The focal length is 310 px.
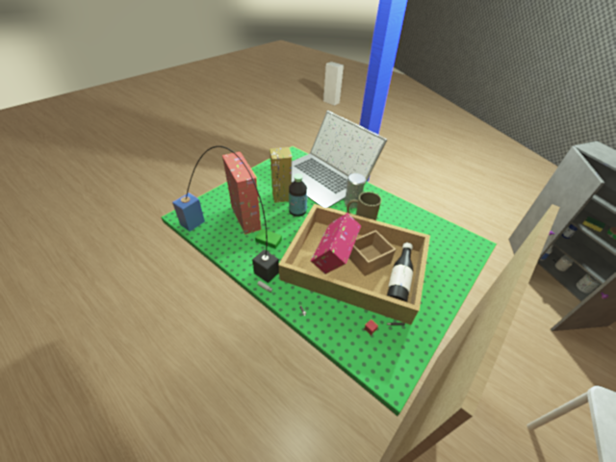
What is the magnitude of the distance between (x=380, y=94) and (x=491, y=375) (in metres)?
1.863

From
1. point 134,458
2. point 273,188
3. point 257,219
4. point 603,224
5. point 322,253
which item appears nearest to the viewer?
point 322,253

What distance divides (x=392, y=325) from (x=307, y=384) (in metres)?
0.885

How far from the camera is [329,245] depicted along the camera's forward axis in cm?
89.3

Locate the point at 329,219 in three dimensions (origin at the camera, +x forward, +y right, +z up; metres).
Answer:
(1.116, 0.077, 0.039)

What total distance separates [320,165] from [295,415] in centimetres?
115.7

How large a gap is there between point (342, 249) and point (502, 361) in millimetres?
1377

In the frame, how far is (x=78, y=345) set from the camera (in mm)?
1651

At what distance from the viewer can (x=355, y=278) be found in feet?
3.187

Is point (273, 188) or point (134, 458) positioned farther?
point (134, 458)

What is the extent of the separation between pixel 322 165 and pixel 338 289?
2.299ft

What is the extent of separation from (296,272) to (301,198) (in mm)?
317

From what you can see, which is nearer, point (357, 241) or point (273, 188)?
point (357, 241)

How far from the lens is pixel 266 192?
4.176 ft

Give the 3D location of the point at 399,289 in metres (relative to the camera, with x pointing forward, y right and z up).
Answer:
(0.876, 0.257, -0.163)

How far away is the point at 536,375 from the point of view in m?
1.623

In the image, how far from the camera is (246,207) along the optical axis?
1.017m

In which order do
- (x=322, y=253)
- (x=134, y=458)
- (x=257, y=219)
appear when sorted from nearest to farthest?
(x=322, y=253) → (x=257, y=219) → (x=134, y=458)

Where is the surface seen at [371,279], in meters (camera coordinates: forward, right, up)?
(0.971, 0.195, -0.151)

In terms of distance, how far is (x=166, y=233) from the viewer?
7.412 ft

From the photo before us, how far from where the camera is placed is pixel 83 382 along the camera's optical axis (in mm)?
1519

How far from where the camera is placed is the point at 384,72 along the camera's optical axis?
210.7cm
